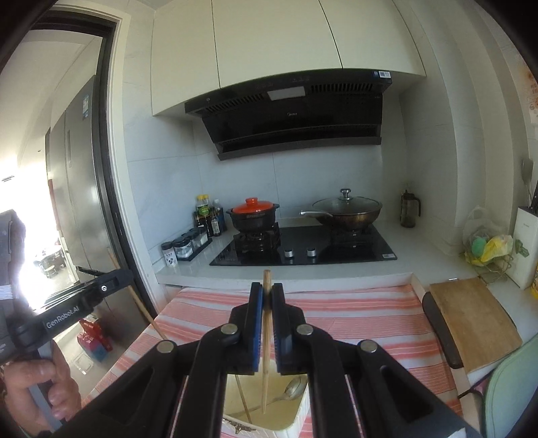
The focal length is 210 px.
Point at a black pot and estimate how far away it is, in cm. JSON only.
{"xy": [260, 221], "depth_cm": 90.9}
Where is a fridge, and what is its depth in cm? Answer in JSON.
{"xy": [96, 251], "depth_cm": 84.7}
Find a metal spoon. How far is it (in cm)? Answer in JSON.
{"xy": [296, 386], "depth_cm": 26.7}
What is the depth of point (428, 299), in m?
0.421
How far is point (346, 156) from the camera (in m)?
1.015
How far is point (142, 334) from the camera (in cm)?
52.7
